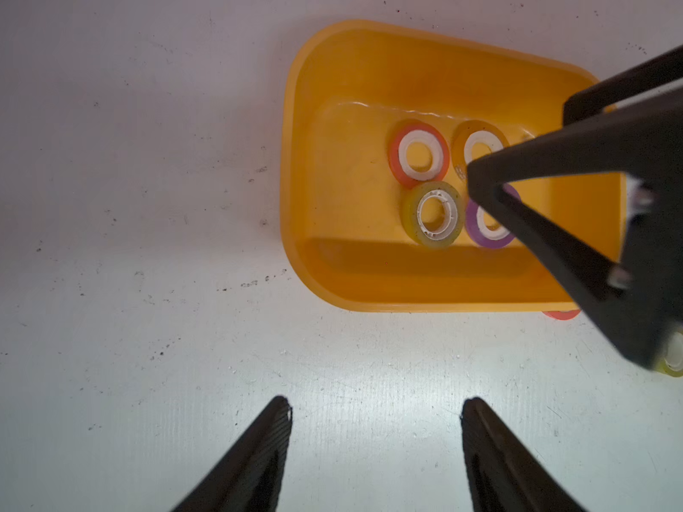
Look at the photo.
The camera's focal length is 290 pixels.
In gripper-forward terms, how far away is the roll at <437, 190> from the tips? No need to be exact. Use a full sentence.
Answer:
The forward offset of the roll at <437, 190> from the gripper's fingertips along the gripper's axis is 16cm.
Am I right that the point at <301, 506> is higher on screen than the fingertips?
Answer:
No.
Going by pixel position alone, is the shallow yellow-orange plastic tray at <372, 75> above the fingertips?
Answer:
Yes.
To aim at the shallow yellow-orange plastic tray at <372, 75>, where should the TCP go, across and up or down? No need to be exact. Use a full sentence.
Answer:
You point straight at the shallow yellow-orange plastic tray after moving 0cm to the left and 10cm up.
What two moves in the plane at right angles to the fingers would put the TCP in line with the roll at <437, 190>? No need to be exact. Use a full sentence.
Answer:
The alignment correction needed for the roll at <437, 190> in the tool frame is 5cm to the right and 3cm up.
